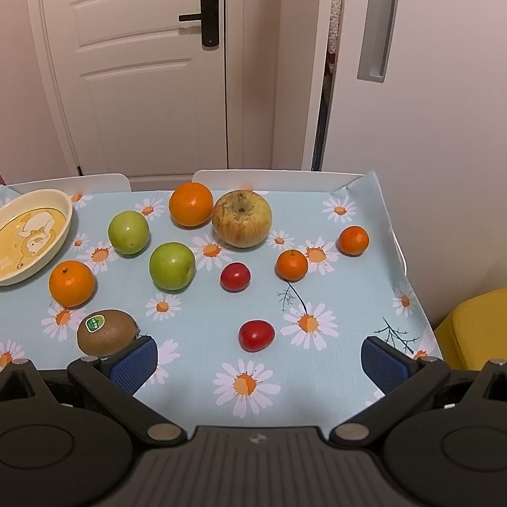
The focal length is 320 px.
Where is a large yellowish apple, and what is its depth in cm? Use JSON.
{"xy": [241, 215], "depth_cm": 37.2}
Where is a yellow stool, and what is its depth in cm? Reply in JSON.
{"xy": [482, 329], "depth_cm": 68.6}
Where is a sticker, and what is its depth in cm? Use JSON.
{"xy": [96, 322], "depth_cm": 28.7}
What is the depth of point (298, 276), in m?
0.37
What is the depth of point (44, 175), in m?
1.18
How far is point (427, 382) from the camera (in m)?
0.07
